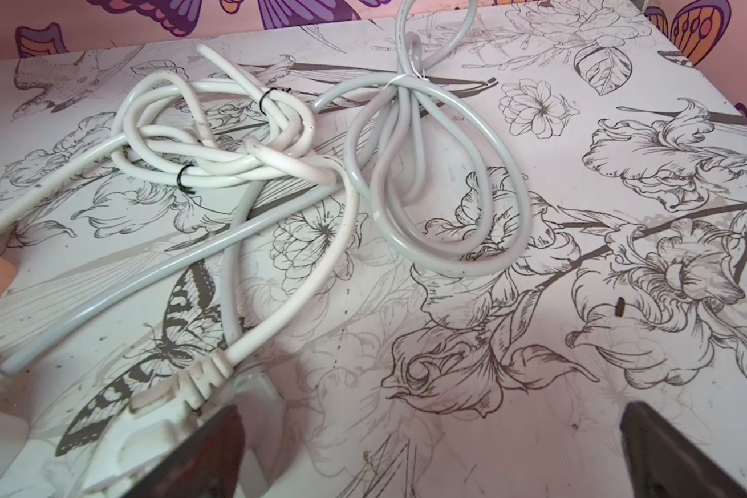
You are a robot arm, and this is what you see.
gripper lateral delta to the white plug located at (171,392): 100 mm to the left
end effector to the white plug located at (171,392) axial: 39 mm
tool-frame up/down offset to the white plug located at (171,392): 37 mm down
